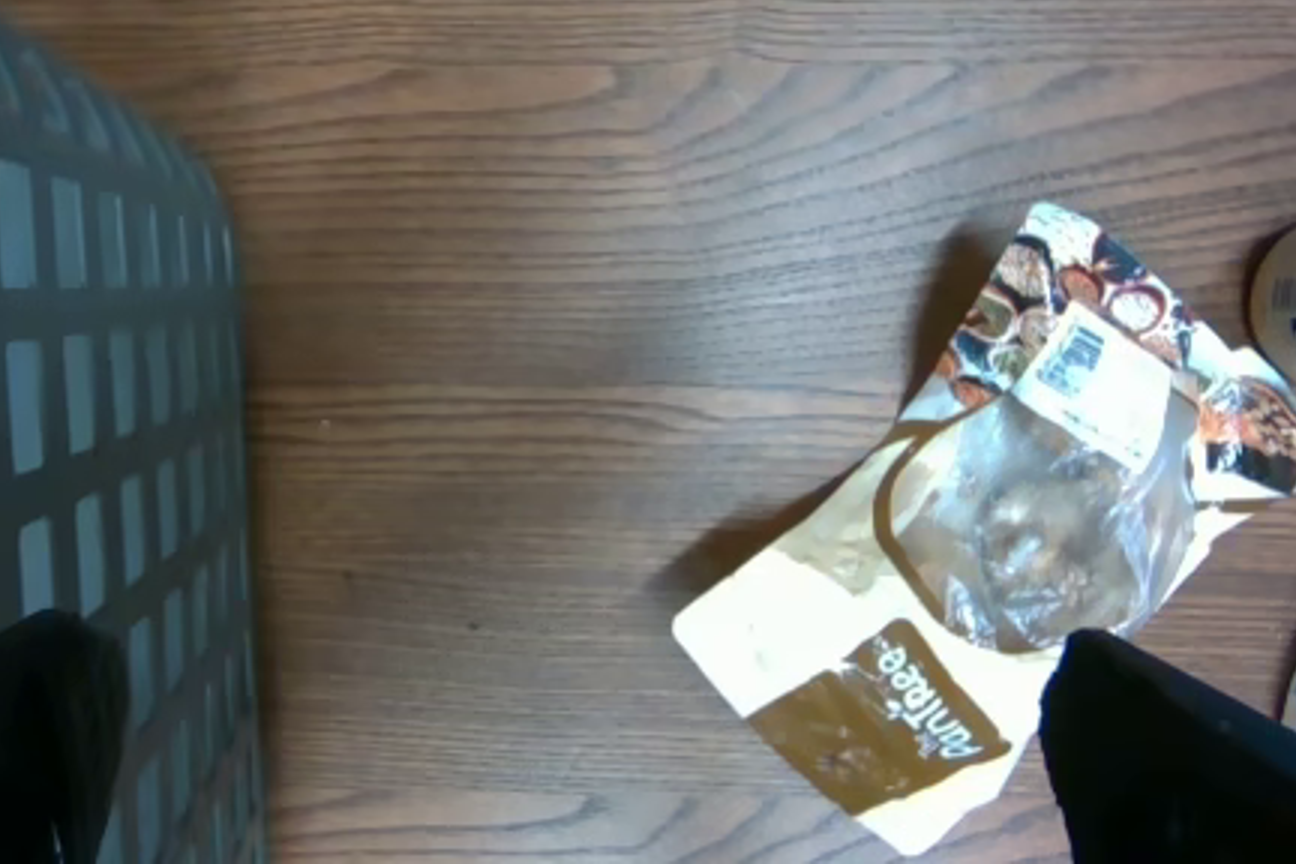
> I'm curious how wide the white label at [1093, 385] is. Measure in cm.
5 cm.
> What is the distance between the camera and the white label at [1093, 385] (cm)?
32 cm.
